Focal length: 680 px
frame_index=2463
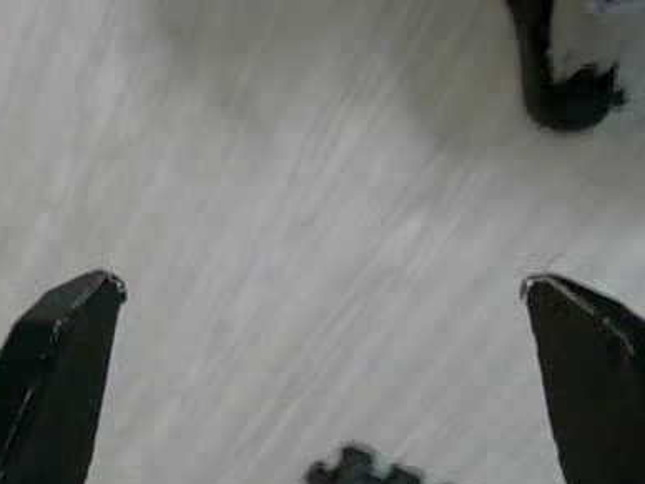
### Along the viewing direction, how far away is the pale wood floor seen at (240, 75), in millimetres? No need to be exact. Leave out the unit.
478

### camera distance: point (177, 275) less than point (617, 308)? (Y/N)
N

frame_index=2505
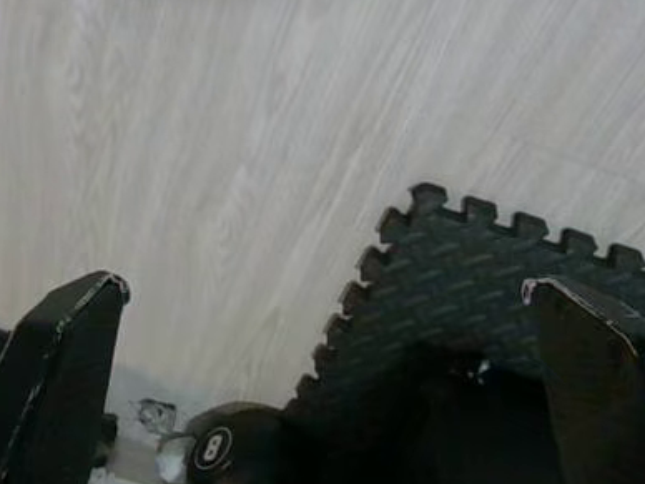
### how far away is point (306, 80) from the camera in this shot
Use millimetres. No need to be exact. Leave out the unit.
571

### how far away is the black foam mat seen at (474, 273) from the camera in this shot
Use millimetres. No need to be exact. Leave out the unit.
647

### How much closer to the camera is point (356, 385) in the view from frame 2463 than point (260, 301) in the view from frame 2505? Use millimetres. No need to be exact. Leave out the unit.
154

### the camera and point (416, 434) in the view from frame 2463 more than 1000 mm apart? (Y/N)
N

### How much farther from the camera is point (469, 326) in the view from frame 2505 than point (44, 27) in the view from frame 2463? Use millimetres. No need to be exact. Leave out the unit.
208

